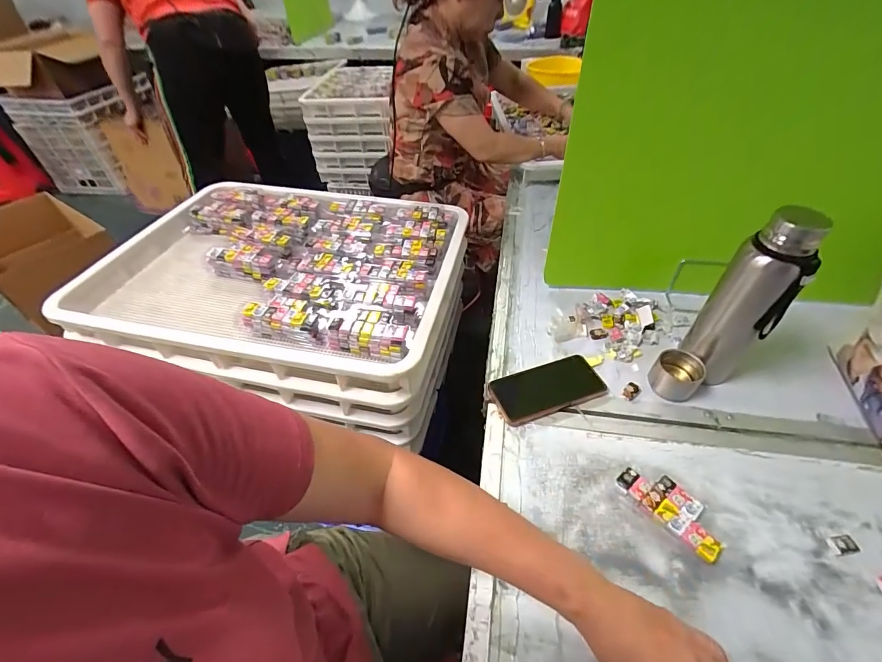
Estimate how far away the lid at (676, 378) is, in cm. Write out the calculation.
Edges: (691, 353), (661, 398)
Actual span across the view ≈ 7.8 cm
Span in the image = √((691 − 661)² + (398 − 353)²) = 54 px
Focal length ≈ 390 px
Depth = focal length × actual span ÷ span in the image = 390 × 7.8 ÷ 54 = 56.3 cm
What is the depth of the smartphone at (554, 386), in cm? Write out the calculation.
Edges: (496, 406), (596, 372)
Actual span across the view ≈ 15.9 cm
Span in the image = √((596 − 496)² + (406 − 372)²) = 106 px
Depth = focal length × actual span ÷ span in the image = 390 × 15.9 ÷ 106 = 58.5 cm
